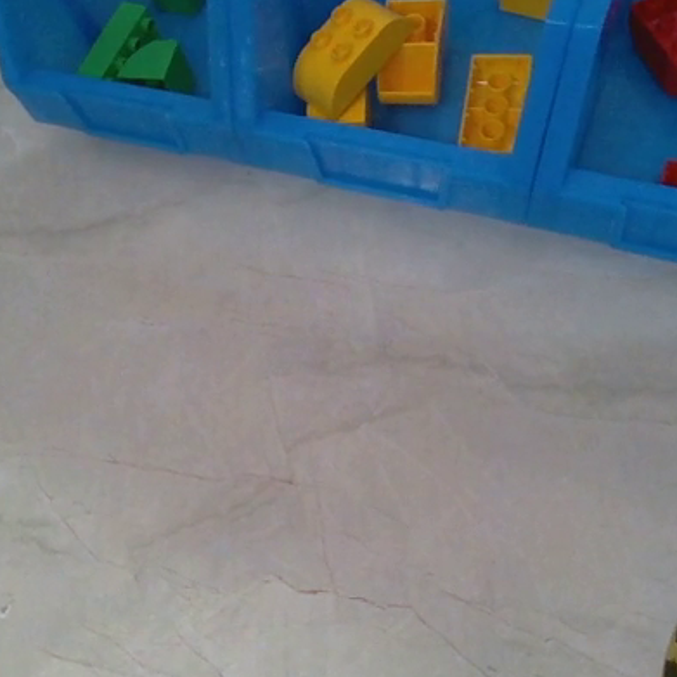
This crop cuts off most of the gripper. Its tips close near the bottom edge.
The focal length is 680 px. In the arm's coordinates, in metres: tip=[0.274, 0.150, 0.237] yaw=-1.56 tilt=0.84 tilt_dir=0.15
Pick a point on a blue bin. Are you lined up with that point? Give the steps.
Blue bin: pixel (618, 130)
Spot straight below the gripper: (402, 666)
Error right in the picture: about 0.131 m
Error up in the picture: about 0.269 m
Picture right, in the arm's axes = (cos(yaw), sin(yaw)) = (cos(-1.56), sin(-1.56)) = (0.011, -1.000)
Picture up, in the arm's axes = (-sin(yaw), cos(yaw)) = (1.000, 0.011)
Move = error right * picture right + error up * picture up = 0.131 * (0.011, -1.000) + 0.269 * (1.000, 0.011) = (0.270, -0.128) m
Goal = tip + move = (0.274, 0.150) + (0.270, -0.128) = (0.544, 0.022) m
Length of the move = sqrt(0.270^2 + (-0.128)^2) = 0.299 m
Lined up (within 0.02 m)? 0.299 >= 0.02, so no
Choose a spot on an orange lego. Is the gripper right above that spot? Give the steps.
Orange lego: pixel (499, 78)
Spot straight below the gripper: (402, 666)
Error right in the picture: about 0.069 m
Error up in the picture: about 0.296 m
Picture right, in the arm's axes = (cos(yaw), sin(yaw)) = (cos(-1.56), sin(-1.56)) = (0.011, -1.000)
Picture up, in the arm's axes = (-sin(yaw), cos(yaw)) = (1.000, 0.011)
Move = error right * picture right + error up * picture up = 0.069 * (0.011, -1.000) + 0.296 * (1.000, 0.011) = (0.297, -0.066) m
Goal = tip + move = (0.274, 0.150) + (0.297, -0.066) = (0.571, 0.084) m
Length of the move = sqrt(0.297^2 + (-0.066)^2) = 0.304 m
Lined up (within 0.02 m)? 0.304 >= 0.02, so no
